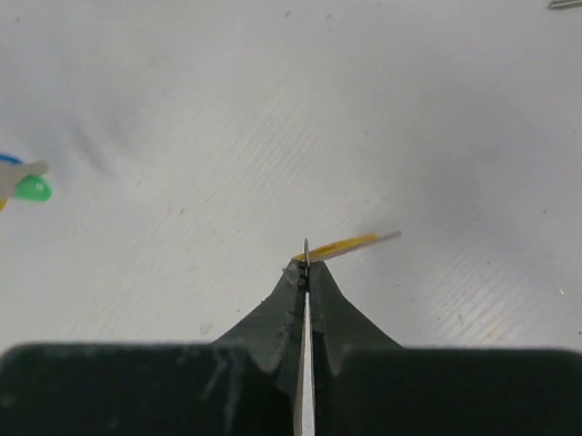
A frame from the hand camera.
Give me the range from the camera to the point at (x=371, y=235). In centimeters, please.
26.4 cm
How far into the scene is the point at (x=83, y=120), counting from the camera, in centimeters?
31.8 cm
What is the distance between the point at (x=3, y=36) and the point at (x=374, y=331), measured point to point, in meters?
0.376 m
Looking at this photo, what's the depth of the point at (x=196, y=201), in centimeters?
29.6 cm
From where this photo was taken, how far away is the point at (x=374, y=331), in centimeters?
8.7 cm
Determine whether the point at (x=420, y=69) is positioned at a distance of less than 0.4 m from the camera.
Yes
